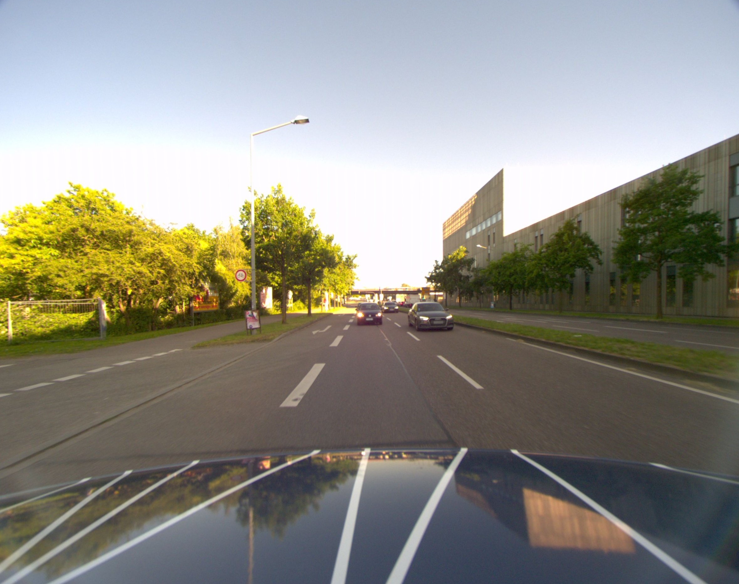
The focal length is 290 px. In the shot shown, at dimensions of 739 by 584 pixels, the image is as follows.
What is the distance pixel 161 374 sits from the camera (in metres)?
6.96

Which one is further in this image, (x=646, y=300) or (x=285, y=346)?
(x=646, y=300)

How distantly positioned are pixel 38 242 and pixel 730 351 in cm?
2896

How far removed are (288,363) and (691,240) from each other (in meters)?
24.4

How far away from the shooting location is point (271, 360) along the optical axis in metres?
8.50

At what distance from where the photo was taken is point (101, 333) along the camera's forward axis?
15.0 metres

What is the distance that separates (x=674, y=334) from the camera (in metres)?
12.4

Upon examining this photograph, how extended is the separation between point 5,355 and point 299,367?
36.3 ft

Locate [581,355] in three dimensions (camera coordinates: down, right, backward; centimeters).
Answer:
(160, 530, -711)

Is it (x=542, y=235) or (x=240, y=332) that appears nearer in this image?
(x=240, y=332)

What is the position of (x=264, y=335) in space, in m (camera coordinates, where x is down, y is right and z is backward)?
(2.18, -5.29, -14.21)

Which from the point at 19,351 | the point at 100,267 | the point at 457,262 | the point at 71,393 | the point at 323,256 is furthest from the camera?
the point at 457,262

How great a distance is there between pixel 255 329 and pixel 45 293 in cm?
1350

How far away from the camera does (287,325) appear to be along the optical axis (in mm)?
18959

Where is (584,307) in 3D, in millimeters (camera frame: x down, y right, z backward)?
(1945, 26786, -35696)

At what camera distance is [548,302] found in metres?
42.4

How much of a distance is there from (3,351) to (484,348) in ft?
57.2

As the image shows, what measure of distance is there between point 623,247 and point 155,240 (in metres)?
31.9

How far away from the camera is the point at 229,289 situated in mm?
26694

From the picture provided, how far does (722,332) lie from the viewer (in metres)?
13.3

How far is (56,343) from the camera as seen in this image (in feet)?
40.9

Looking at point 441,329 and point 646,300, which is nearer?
point 441,329

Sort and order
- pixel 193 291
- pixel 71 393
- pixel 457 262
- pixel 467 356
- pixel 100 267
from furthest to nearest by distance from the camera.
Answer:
1. pixel 457 262
2. pixel 193 291
3. pixel 100 267
4. pixel 467 356
5. pixel 71 393
